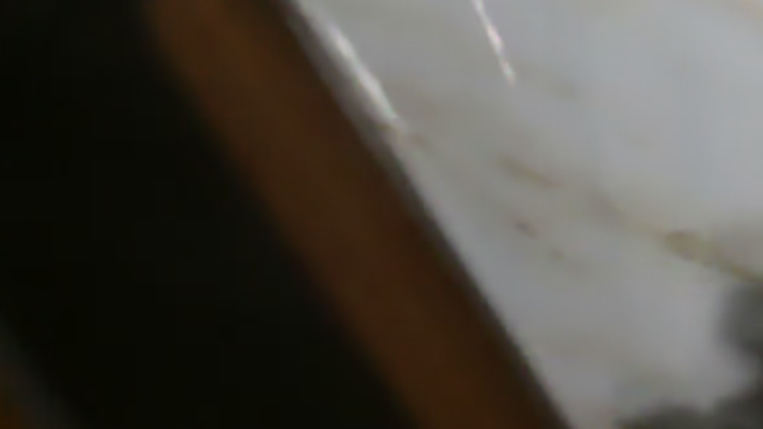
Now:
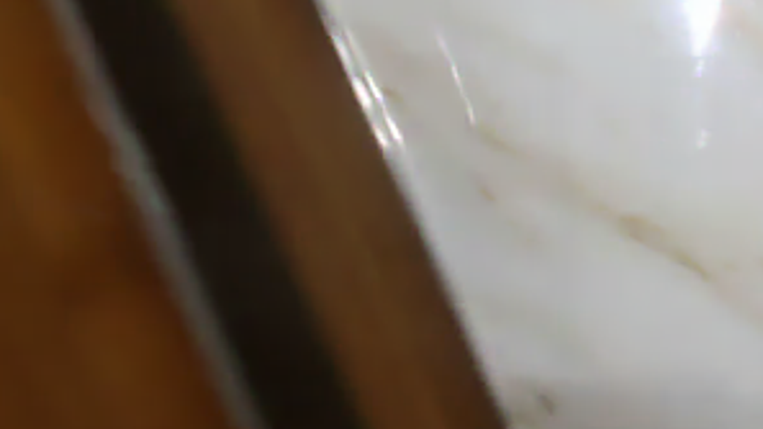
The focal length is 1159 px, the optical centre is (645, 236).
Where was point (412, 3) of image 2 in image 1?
[415, 42]
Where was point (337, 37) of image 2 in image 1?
[342, 84]
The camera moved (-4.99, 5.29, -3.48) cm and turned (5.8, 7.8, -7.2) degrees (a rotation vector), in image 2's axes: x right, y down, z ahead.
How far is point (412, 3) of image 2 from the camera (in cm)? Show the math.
Same point in image 1: (415, 42)
Lens distortion: small
Corrected for the turn = (415, 42) rotated by (-5.8, -7.8, 7.2) degrees = (270, 118)
Parallax in x = 270 - 412 = -142 px
Pixels from centre = 270 - 645 = -375 px
Depth = (focal length · move right - pixels from centre · move ahead) / parallax = (1159 · (-4.99) - (-375) · (-3.48)) / (-142) = (-5783.41 - 1305) / (-142) = -7088.41 / (-142) = 49.9 cm
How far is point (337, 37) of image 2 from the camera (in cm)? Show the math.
Same point in image 1: (342, 84)
Lens distortion: small
Corrected for the turn = (342, 84) rotated by (-5.8, -7.8, 7.2) degrees = (186, 150)
Parallax in x = 186 - 337 = -151 px
Pixels from centre = 186 - 645 = -459 px
Depth = (focal length · move right - pixels from centre · move ahead) / parallax = (1159 · (-4.99) - (-459) · (-3.48)) / (-151) = (-5783.41 - 1597.32) / (-151) = -7380.73 / (-151) = 48.9 cm
